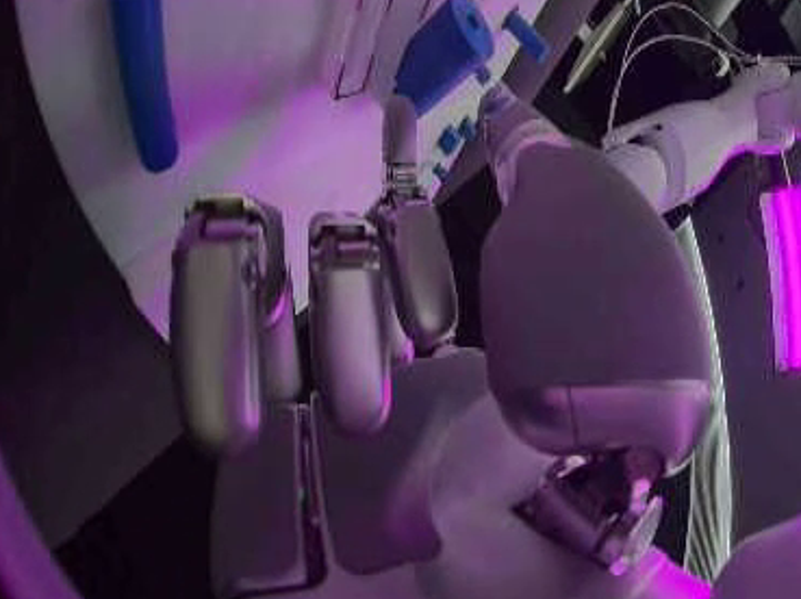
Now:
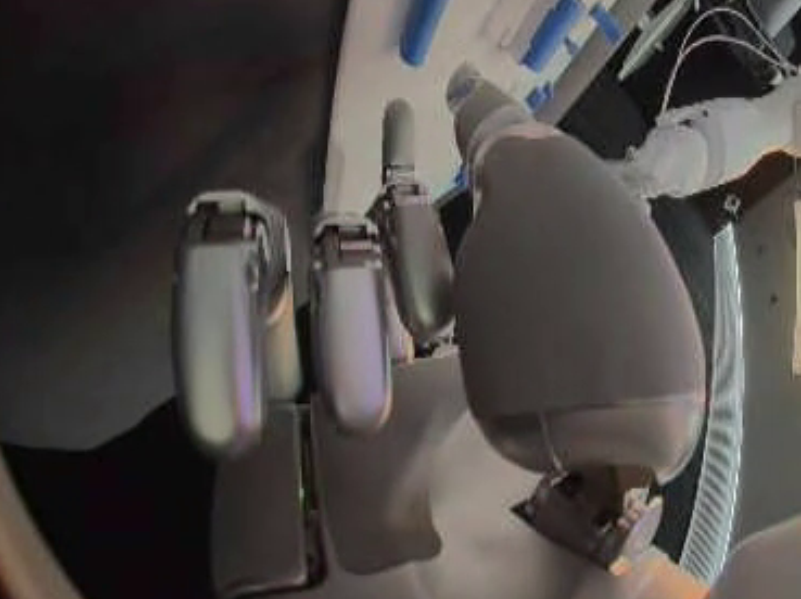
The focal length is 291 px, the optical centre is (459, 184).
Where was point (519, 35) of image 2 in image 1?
[377, 77]
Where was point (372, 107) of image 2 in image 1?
[165, 226]
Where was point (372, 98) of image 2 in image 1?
[158, 217]
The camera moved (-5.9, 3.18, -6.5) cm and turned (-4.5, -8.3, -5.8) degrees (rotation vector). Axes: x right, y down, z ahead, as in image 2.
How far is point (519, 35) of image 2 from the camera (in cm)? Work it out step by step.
In image 1: (377, 77)
Lens distortion: too large to triangulate
Depth ≈ 19.9 cm
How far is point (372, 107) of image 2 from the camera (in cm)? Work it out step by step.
In image 1: (165, 226)
Lens distortion: too large to triangulate
Depth ≈ 16.8 cm
